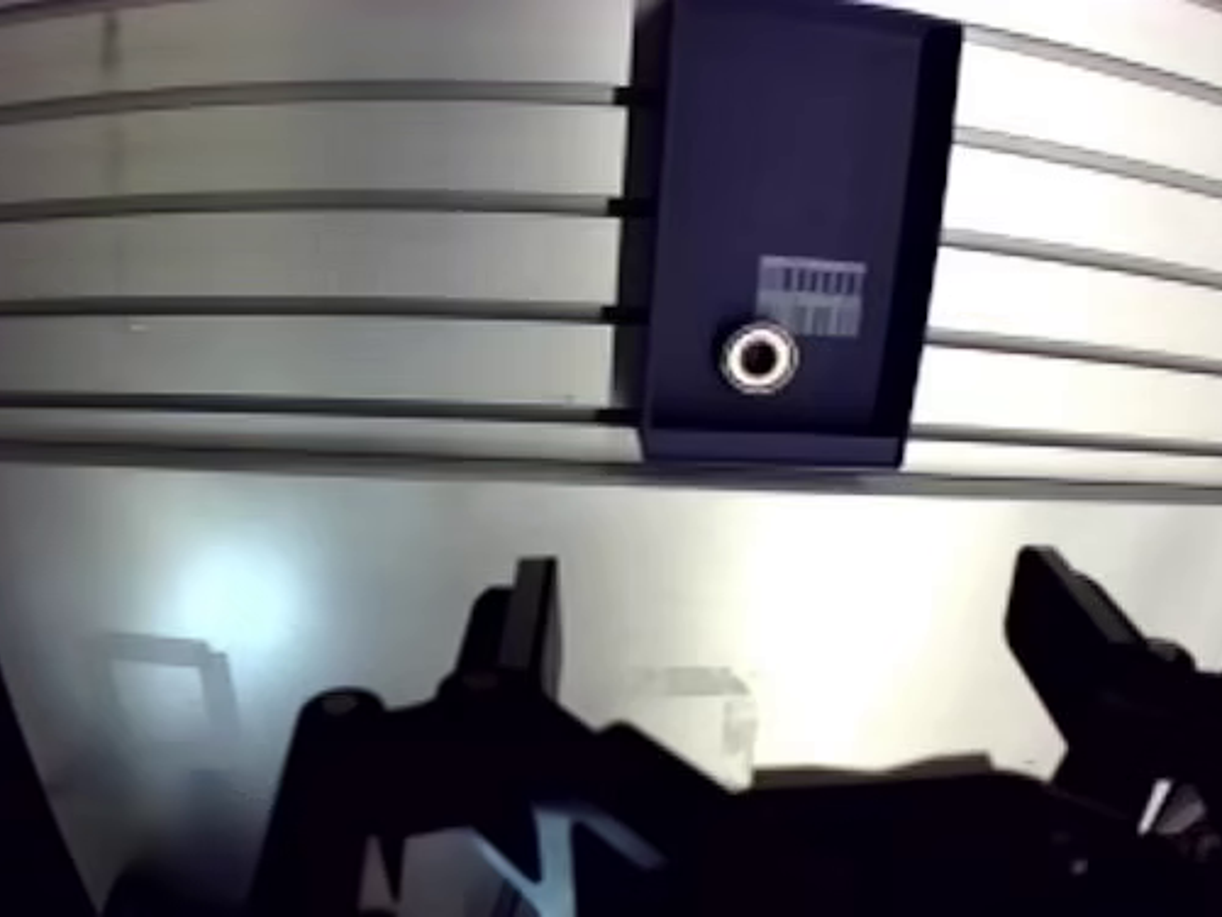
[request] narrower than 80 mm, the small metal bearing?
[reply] Yes.
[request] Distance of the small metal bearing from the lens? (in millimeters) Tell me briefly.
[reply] I'd estimate 426 mm.
